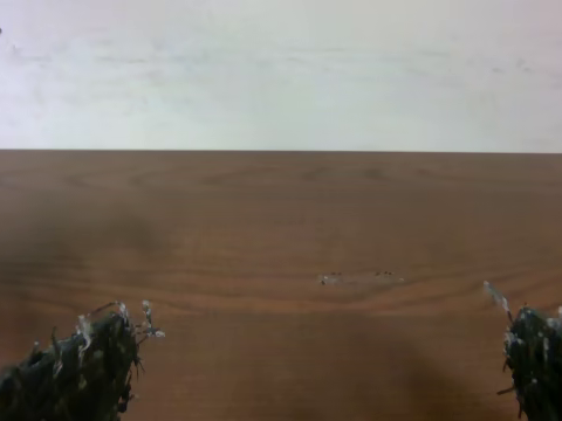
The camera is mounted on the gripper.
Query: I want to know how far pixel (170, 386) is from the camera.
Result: about 27.1 cm
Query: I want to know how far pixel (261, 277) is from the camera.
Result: about 36.3 cm
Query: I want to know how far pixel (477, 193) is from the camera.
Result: about 48.5 cm
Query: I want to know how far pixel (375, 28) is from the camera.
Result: about 51.8 cm
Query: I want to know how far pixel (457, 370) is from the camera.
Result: about 26.9 cm
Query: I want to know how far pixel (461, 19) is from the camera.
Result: about 50.2 cm
